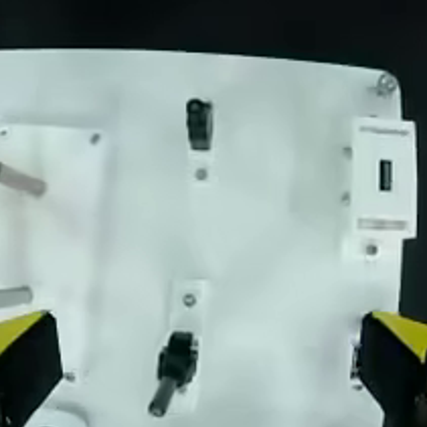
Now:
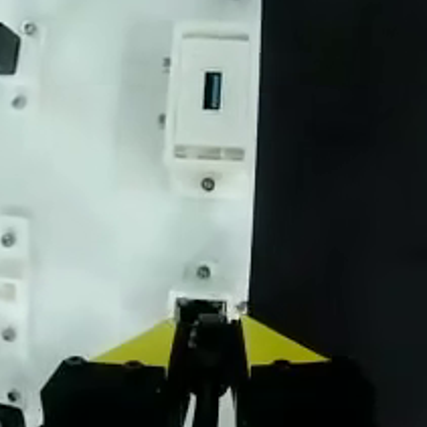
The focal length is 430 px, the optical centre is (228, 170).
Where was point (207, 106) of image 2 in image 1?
[382, 187]
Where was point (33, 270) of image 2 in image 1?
[208, 327]
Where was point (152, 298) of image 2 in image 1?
[321, 350]
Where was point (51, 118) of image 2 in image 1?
[231, 190]
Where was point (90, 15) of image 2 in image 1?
[261, 101]
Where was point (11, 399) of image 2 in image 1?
out of view
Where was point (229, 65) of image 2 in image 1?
[397, 155]
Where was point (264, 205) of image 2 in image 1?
[407, 266]
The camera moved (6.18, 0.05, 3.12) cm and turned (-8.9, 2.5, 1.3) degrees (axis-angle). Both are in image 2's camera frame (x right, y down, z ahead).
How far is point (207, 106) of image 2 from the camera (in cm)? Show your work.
Same point in image 1: (382, 187)
Lens distortion: too large to triangulate
Depth by eye: about 13.5 cm
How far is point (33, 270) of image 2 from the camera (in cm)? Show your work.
Same point in image 1: (208, 327)
Lens distortion: too large to triangulate
Depth by eye: about 15.2 cm
